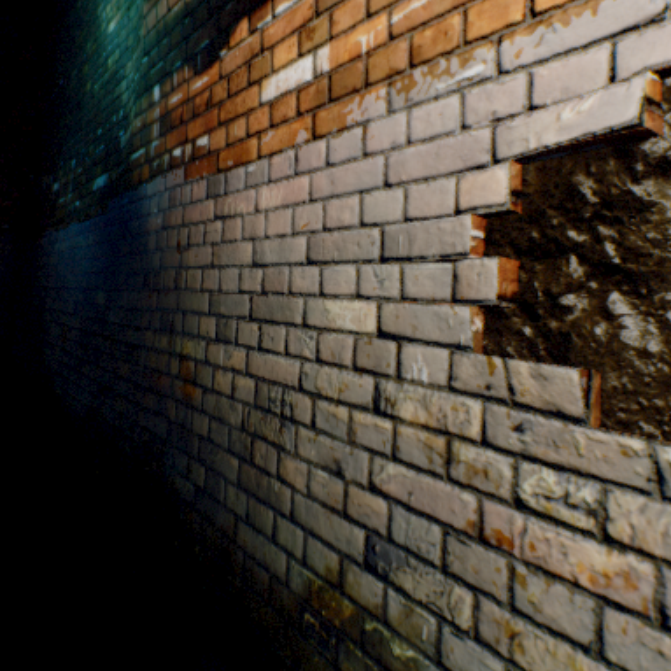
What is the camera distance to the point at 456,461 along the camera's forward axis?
124 centimetres

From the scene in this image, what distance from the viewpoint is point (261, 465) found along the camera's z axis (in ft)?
5.96

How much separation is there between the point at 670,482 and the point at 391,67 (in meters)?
1.04

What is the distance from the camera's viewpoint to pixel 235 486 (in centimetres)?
194

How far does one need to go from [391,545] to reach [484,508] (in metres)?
0.29

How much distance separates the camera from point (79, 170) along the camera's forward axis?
3957 millimetres

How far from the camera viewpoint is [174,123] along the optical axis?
7.96 feet

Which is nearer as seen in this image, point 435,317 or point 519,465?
point 519,465

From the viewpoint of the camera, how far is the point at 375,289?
4.66 ft

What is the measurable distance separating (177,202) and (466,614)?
1.90 m

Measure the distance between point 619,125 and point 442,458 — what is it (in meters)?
0.72

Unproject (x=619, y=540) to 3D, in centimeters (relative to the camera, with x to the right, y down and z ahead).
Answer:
(44, 31, 100)

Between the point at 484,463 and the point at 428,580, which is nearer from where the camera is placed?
the point at 484,463

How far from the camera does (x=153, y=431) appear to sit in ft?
8.32

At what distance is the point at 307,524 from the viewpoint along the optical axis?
163 centimetres

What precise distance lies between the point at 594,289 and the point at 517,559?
1.68 ft

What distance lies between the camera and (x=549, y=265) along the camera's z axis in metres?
1.07

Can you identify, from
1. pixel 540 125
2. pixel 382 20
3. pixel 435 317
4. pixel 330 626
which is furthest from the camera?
pixel 330 626

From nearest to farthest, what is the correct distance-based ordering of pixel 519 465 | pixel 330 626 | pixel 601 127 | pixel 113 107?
pixel 601 127, pixel 519 465, pixel 330 626, pixel 113 107

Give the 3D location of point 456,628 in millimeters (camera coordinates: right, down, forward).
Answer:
(228, 573, 1242)

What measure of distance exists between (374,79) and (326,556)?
4.11 ft

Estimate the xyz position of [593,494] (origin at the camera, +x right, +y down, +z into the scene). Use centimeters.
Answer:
(41, 25, 103)

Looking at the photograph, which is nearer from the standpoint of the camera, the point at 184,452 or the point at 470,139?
the point at 470,139
